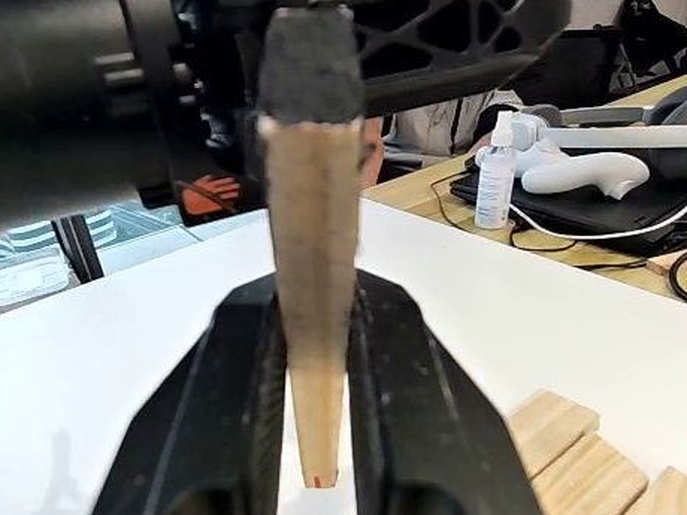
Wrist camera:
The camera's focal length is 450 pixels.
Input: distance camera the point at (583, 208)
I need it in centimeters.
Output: 55.0 cm
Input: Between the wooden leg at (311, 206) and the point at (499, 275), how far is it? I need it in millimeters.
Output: 433 mm
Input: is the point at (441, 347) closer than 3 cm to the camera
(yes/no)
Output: No
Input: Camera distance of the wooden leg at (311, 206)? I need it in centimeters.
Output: 6.3 cm
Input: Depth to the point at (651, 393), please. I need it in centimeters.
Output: 32.2 cm
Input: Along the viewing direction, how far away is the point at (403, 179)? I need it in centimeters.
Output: 75.0 cm
